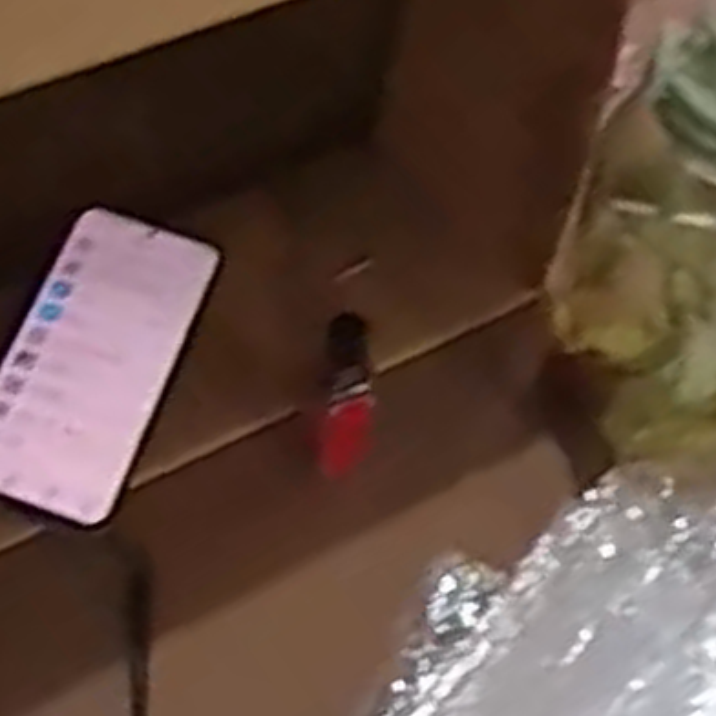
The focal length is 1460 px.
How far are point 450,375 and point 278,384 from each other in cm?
8.4

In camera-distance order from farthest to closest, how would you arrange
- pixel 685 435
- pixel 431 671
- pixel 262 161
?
pixel 262 161 → pixel 685 435 → pixel 431 671

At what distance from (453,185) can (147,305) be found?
0.165m

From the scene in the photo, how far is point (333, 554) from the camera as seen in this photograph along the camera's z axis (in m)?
0.629

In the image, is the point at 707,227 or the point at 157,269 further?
the point at 157,269

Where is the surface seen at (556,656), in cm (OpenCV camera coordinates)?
(7.5, 11.4, 57.9)

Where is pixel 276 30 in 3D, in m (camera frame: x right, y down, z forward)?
(-0.036, -0.148, 0.650)

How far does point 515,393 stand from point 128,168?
8.29 inches

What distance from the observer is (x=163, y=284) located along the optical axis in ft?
2.207

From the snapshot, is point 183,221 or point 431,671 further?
point 183,221

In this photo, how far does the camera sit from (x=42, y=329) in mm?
649

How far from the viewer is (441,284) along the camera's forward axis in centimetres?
71.7

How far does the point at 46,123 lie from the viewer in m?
0.614

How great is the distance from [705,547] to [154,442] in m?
0.234

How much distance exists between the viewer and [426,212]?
2.369 feet

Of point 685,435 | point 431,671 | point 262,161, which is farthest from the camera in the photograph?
point 262,161

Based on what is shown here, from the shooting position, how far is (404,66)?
0.701 metres

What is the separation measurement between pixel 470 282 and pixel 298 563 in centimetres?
17.4

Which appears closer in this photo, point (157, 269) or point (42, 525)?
point (42, 525)

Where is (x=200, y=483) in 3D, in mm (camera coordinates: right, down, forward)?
(-70, 55, 642)

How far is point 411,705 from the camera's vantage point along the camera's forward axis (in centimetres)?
56.7

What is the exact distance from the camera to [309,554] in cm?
62.9

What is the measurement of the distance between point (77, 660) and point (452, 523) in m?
0.174
